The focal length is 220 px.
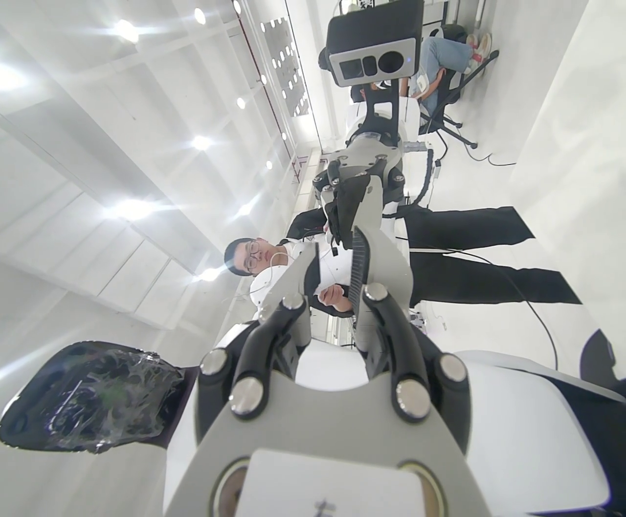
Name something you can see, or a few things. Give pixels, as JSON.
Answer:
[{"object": "zip tie", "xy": [334, 251]}]

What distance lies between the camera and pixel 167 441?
0.398m

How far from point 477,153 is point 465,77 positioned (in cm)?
68.3

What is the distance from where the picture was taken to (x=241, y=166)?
4975mm

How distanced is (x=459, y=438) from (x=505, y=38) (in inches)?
95.41

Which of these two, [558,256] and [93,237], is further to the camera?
[93,237]

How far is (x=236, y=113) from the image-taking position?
16.088 feet

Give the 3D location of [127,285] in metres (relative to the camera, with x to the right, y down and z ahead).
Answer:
(-2.940, 0.633, 3.151)

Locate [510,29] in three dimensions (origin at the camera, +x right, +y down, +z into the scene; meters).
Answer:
(1.219, -1.442, 1.480)

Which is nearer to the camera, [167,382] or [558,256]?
[558,256]

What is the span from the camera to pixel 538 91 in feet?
4.165

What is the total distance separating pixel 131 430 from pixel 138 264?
386.8 cm

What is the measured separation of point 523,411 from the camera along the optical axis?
33.4 centimetres

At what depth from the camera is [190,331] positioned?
12.420 ft

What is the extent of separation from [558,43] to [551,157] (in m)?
1.393

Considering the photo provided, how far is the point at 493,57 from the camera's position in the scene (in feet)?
5.420

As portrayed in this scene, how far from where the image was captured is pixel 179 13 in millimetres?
3862

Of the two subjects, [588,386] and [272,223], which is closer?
[588,386]
